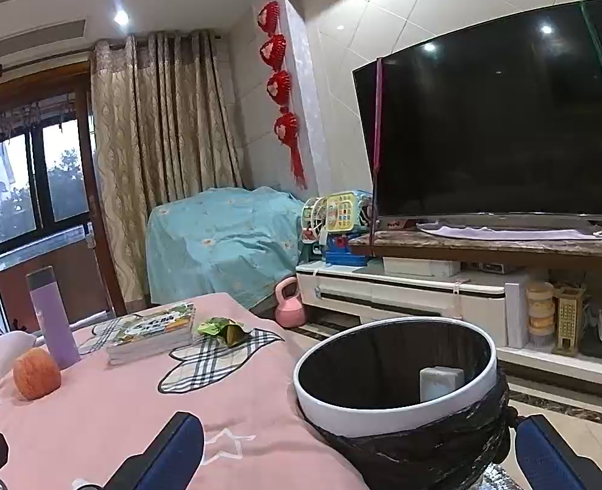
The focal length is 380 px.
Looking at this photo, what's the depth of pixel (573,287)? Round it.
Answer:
Roughly 36 inches from the viewpoint.
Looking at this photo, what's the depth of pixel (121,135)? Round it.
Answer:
Roughly 94 inches from the viewpoint.
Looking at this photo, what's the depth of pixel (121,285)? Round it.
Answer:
Roughly 96 inches from the viewpoint.
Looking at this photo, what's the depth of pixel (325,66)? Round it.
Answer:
Roughly 79 inches from the viewpoint.
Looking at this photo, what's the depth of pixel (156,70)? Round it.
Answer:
Roughly 99 inches from the viewpoint.
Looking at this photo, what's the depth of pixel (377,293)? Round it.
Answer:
Roughly 58 inches from the viewpoint.
